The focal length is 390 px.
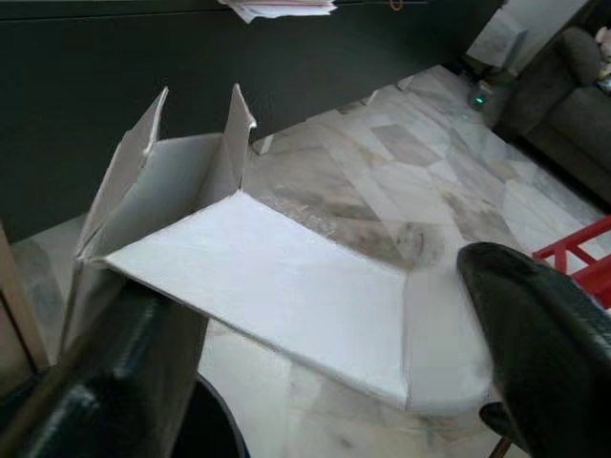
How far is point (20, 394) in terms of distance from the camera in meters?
0.393

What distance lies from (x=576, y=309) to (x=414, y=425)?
96.2cm

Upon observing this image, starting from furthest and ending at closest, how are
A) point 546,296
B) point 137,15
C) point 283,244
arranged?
1. point 137,15
2. point 283,244
3. point 546,296

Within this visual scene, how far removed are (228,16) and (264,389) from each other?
693 mm

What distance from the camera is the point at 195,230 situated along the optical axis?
88 millimetres

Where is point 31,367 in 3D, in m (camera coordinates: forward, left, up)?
(0.481, 0.347, -0.174)

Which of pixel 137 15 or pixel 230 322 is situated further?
pixel 137 15

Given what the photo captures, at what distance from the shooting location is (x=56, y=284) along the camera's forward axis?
2.555 feet

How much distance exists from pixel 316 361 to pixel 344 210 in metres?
1.150

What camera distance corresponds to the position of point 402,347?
0.284ft

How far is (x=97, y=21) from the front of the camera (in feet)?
1.301

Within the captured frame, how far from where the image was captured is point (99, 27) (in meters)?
0.402

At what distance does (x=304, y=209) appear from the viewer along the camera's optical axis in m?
1.142

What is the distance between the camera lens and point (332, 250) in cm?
10.7

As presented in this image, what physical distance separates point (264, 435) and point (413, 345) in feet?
2.582

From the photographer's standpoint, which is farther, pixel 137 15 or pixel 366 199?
pixel 366 199

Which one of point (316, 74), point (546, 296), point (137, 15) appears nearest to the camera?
point (546, 296)

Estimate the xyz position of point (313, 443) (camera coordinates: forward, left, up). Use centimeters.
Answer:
(79.1, -1.3, -44.2)

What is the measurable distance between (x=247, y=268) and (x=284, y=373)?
2.692 feet

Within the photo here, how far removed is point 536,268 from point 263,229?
6.2 centimetres

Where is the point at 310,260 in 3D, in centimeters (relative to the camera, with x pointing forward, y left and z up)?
(9.8, -0.1, -0.8)

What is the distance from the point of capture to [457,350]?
83 millimetres

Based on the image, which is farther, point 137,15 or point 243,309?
point 137,15
